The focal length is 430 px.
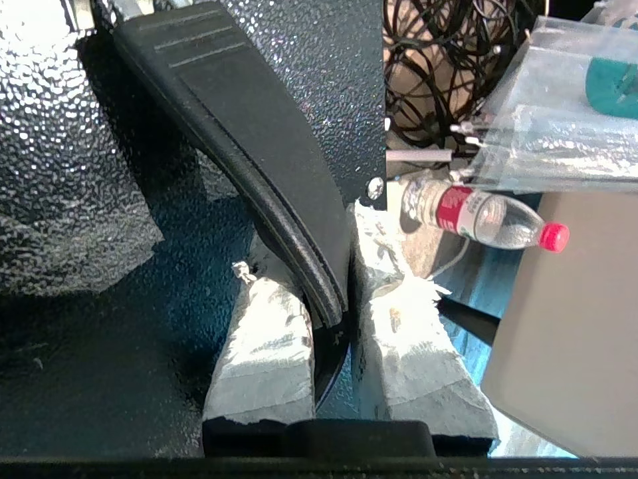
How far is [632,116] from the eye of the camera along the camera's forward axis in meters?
0.436

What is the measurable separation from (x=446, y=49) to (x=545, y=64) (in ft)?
0.842

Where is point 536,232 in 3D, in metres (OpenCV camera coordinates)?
(0.280, -0.009, 0.580)

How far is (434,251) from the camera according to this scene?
85.1cm

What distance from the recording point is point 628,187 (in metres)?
0.458

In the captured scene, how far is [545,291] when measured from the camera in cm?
64.4

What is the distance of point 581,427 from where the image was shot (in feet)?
1.874

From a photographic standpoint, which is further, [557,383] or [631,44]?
[557,383]

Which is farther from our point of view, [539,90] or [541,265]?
[541,265]

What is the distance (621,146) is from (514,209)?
0.172 meters

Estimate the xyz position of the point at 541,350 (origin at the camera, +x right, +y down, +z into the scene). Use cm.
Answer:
(31.3, 15.8, 63.0)

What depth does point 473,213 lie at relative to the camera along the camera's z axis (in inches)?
24.80

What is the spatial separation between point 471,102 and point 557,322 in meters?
0.401

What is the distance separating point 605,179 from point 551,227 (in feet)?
0.365

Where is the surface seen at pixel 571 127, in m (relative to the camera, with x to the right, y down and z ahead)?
(0.255, -0.114, 0.455)

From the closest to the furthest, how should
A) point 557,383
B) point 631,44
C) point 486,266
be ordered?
point 631,44 < point 557,383 < point 486,266

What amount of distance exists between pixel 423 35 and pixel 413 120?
0.404ft

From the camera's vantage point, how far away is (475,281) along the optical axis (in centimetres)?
99.8

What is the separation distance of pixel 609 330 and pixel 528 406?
5.93 inches

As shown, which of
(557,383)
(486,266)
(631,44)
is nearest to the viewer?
(631,44)

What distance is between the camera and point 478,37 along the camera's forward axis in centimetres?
70.8

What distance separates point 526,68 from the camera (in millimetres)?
467
